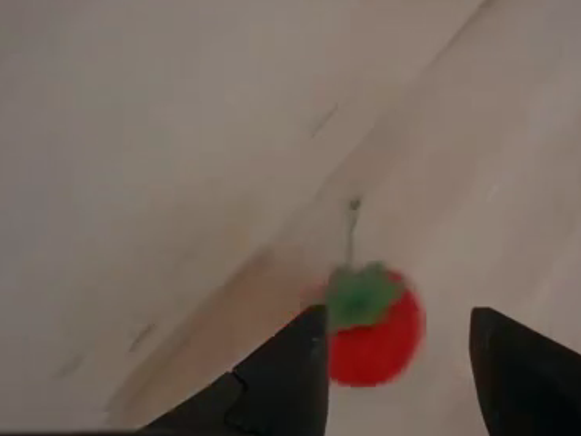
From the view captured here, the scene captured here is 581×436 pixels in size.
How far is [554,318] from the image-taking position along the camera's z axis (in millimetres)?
202

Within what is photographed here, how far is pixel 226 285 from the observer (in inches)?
6.94

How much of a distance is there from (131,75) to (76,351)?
0.294 feet

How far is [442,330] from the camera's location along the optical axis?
19.1cm

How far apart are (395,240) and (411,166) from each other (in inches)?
1.14

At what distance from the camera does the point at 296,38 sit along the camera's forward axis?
7.33 inches

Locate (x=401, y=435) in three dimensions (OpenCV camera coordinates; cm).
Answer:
(4.2, 8.2, 18.6)

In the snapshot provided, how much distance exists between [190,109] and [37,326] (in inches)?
3.27

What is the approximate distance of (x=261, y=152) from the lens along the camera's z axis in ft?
0.595

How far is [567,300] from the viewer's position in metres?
0.203

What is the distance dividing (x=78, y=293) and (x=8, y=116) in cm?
5.7

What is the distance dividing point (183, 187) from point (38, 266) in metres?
0.050

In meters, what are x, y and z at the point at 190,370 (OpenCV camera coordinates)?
(-0.033, 0.051, 0.173)

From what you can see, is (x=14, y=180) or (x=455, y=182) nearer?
(x=14, y=180)

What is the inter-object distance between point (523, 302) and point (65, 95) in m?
0.182

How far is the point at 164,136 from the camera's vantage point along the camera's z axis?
0.175 meters

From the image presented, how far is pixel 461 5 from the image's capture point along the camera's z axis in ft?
0.658

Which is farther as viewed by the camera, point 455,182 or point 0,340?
point 455,182

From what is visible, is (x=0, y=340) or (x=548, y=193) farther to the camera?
(x=548, y=193)

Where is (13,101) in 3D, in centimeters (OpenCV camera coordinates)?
(-8.3, -3.5, 16.7)

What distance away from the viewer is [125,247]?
0.561 ft
